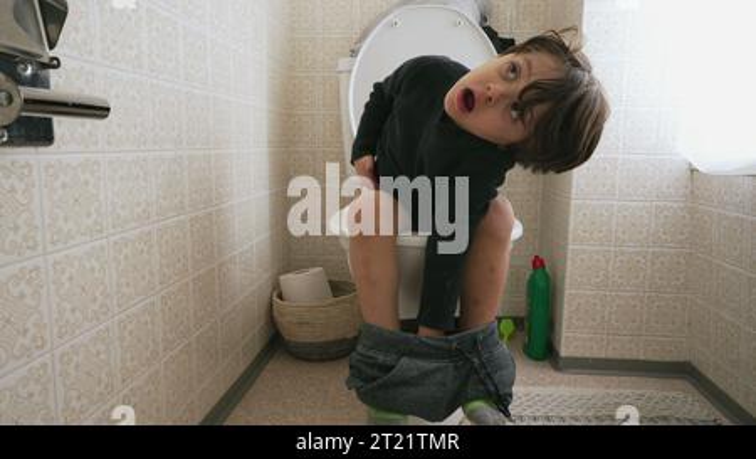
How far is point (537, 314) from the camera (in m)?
1.34
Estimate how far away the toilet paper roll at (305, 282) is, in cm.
129.9
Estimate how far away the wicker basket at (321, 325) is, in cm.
125.8
